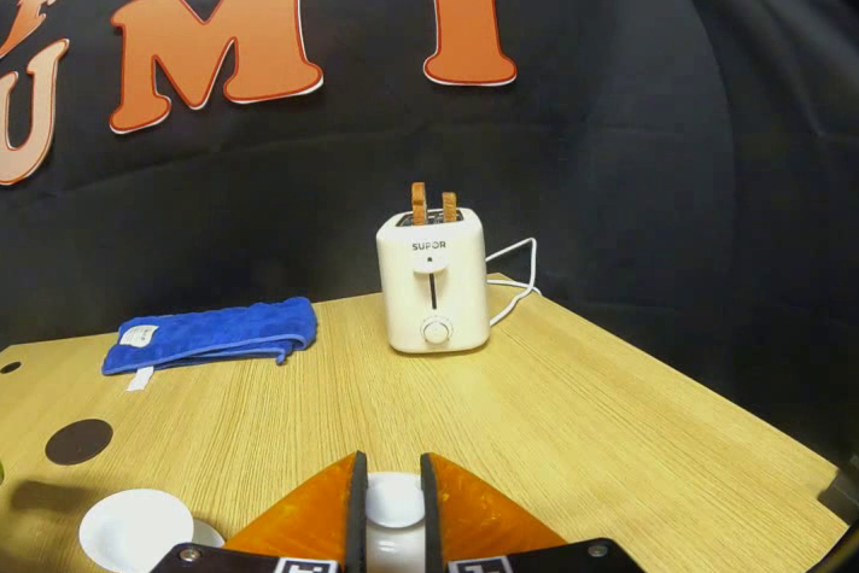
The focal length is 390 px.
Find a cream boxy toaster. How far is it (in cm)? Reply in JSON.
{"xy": [436, 249], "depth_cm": 42.5}
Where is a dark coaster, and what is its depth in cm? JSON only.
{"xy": [81, 438], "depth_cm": 31.6}
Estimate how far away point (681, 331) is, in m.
0.539
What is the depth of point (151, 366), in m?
0.509
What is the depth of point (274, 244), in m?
0.664
